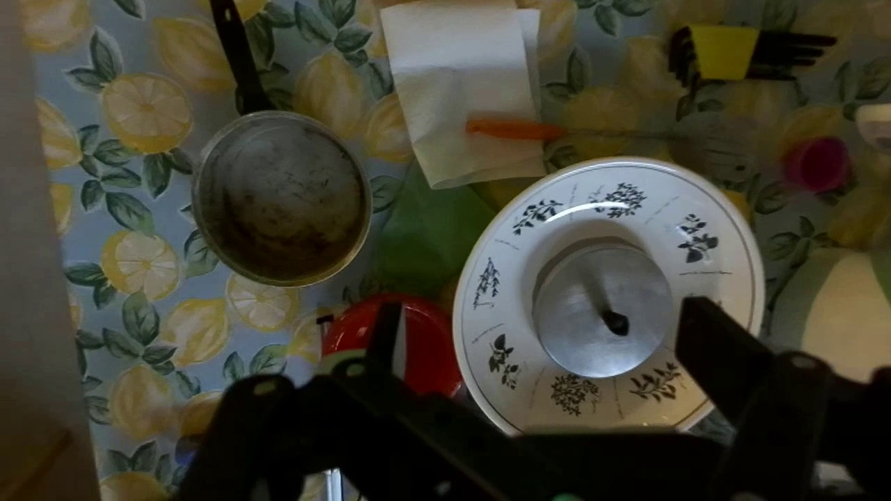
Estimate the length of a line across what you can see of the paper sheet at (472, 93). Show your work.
Real size ~ 14.2 cm
Edges: (399, 96), (539, 92)
Size in pixels = sqrt((539 - 399)**2 + (96 - 92)**2) = 140 px
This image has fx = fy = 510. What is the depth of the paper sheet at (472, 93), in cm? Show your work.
Distance = focal length * real size / size in pixels = 510 * 14.2 / 140 = 51.7 cm
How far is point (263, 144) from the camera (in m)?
0.50
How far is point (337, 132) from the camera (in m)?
0.51
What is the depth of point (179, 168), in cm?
51.4
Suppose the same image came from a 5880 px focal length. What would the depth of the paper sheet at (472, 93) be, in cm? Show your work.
Distance = focal length * real size / size in pixels = 5880 * 14.2 / 140 = 596.4 cm
